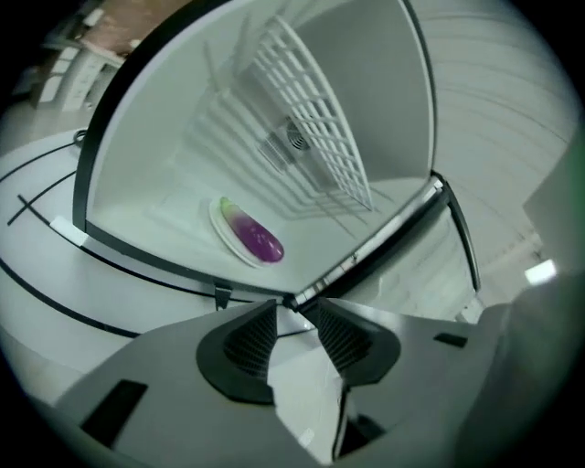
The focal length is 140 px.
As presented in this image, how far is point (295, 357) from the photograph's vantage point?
224 mm

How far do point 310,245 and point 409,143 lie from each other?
324mm

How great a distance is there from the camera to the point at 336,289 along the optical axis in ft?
0.88

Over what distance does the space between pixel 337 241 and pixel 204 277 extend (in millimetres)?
267

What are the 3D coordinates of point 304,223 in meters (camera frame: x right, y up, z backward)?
(0.031, 0.027, -0.389)

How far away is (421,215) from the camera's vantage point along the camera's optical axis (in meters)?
0.22

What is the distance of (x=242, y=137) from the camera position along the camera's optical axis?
0.24 m

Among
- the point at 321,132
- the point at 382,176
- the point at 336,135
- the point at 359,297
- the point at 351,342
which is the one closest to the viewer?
the point at 351,342

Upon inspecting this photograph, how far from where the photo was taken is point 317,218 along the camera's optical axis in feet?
1.22

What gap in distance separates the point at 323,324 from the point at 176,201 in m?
0.26

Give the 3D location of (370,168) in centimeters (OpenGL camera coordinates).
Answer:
(21.0, 17.7, -33.0)

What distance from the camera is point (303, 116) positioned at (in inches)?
7.97

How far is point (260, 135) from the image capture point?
0.832 ft

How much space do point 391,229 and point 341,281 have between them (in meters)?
0.15

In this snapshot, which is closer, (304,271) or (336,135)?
(336,135)

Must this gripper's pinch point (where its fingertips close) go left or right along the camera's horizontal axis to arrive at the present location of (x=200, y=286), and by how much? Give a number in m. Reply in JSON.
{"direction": "left", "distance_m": 0.151}

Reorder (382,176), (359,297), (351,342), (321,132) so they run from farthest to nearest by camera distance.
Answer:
(382,176), (359,297), (321,132), (351,342)

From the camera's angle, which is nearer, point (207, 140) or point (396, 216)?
point (207, 140)

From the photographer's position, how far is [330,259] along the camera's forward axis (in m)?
0.30

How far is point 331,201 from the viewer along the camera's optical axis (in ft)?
1.21

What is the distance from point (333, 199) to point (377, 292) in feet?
0.83

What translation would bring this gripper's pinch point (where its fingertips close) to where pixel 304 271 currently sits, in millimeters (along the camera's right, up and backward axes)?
(18, -40, -212)

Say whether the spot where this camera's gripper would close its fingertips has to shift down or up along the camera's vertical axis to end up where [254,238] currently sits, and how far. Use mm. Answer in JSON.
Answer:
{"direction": "up", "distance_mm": 44}

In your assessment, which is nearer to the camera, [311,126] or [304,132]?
[311,126]

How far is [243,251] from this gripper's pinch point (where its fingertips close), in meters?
0.16

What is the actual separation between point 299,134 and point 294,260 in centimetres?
30.2

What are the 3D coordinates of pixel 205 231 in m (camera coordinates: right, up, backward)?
(-0.139, 0.002, -0.194)
